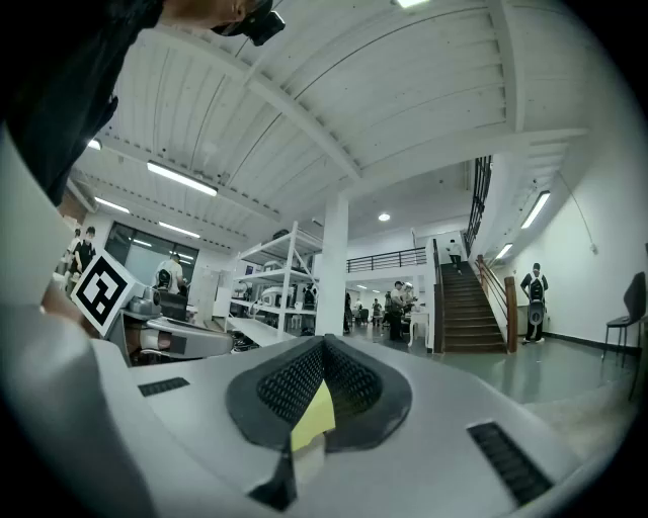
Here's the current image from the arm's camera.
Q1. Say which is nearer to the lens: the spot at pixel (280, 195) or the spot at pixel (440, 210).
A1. The spot at pixel (280, 195).

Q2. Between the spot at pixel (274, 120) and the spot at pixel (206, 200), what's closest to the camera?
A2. The spot at pixel (274, 120).

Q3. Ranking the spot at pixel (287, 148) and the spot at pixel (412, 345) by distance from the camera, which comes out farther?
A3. The spot at pixel (412, 345).

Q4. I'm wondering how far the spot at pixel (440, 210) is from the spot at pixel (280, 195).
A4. 663 cm.

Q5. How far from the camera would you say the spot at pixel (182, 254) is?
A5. 400 cm.

